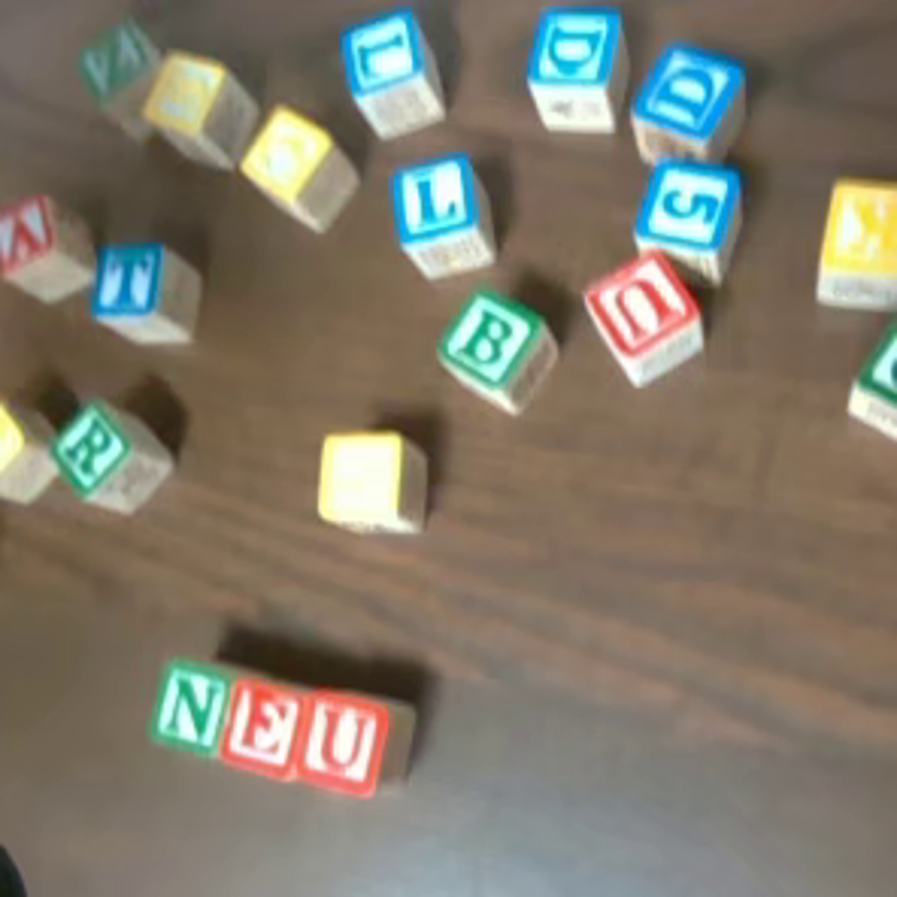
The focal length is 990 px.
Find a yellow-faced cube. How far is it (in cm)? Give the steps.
Position in the image: (371, 459)
Opposite edges: (322, 481), (425, 481)
Span in the image = 425 - 322 = 103 px
Actual span ≈ 3.7 cm
Distance from the camera = focal length * actual span / span in the image = 990 * 3.7 / 103 = 35.6 cm
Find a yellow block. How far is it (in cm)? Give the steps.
Position in the image: (877, 222)
Opposite edges: (872, 274), (879, 183)
Span in the image = sqrt((879 - 872)^2 + (274 - 183)^2) = 91 px
Actual span ≈ 3.1 cm
Distance from the camera = focal length * actual span / span in the image = 990 * 3.1 / 91 = 33.7 cm
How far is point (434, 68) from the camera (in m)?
0.395
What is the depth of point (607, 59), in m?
0.355
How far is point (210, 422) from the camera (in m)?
0.409
